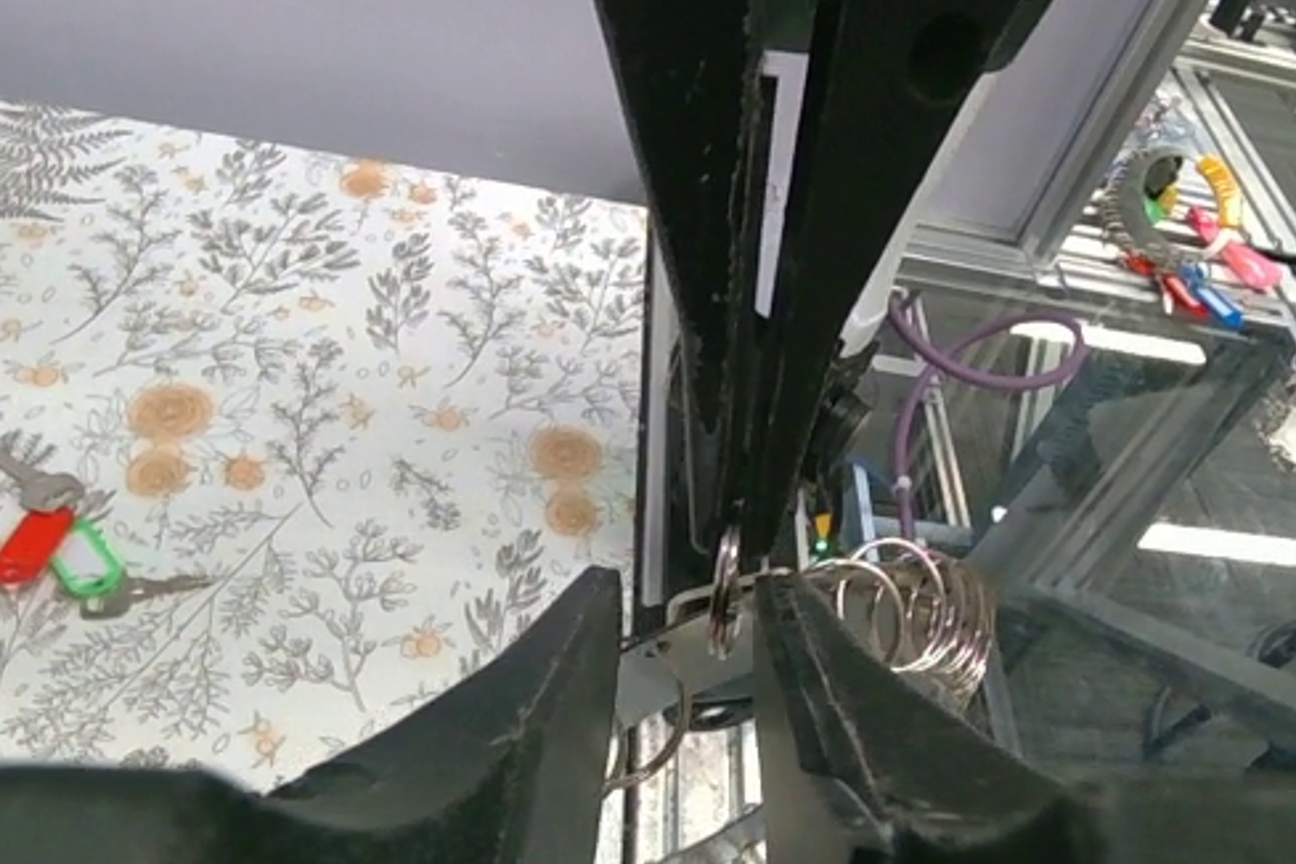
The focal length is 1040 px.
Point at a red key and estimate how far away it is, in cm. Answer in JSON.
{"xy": [43, 531], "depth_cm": 46.2}
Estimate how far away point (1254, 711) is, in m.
0.556
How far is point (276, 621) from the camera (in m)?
0.463
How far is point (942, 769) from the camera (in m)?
0.078
